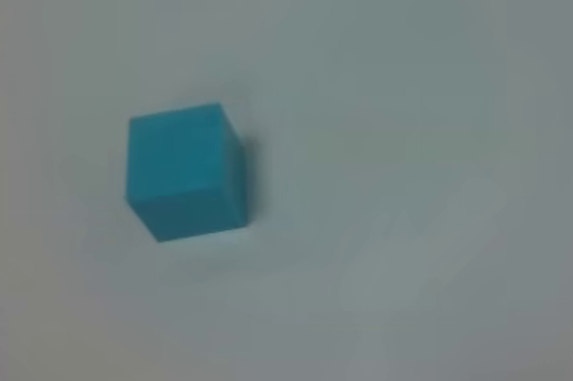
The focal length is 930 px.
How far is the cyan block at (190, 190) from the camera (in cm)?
41.3
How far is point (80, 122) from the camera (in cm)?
46.9
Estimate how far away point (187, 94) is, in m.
0.469
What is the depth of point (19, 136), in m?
0.470
